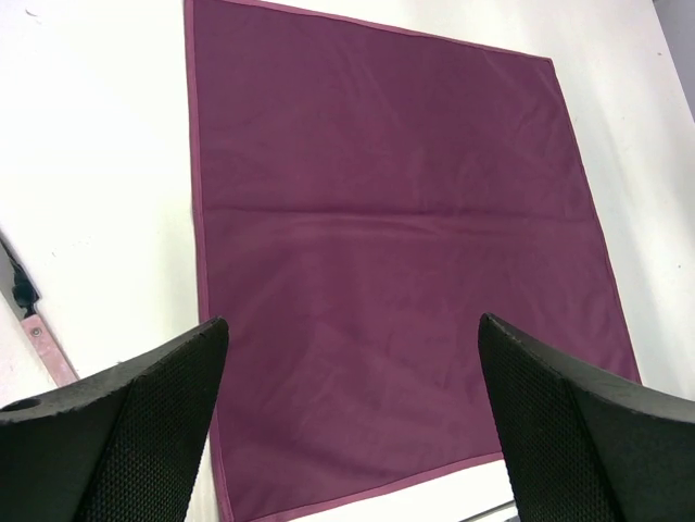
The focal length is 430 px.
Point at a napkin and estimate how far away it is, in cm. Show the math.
Position in the image: (391, 218)
Opposite edges: (393, 28), (430, 479)
Size in the image = sqrt((430 - 393)**2 + (479 - 28)**2) = 453 px
Physical size ~ 47.3 cm
Distance from the camera = focal length * physical size / size in the image = 430 * 47.3 / 453 = 44.9 cm
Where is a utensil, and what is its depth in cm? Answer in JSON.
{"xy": [46, 350], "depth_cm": 29.5}
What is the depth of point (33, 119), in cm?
32.4
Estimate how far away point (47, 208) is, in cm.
31.4
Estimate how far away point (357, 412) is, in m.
0.37
